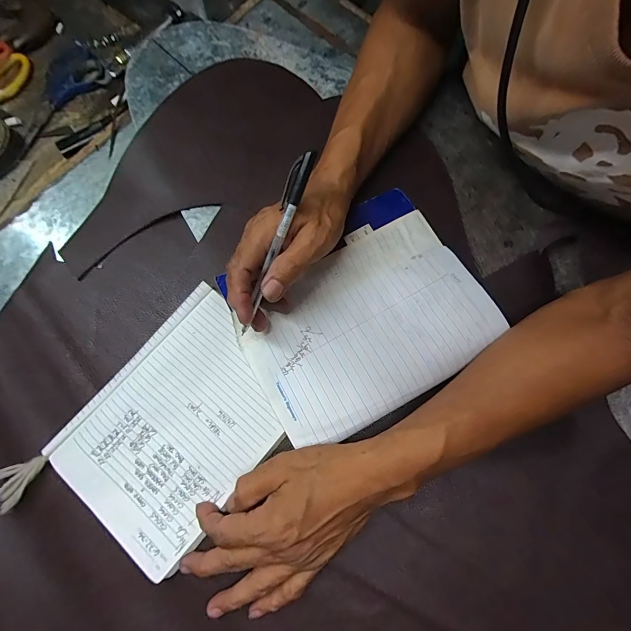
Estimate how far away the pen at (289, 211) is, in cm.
27.2
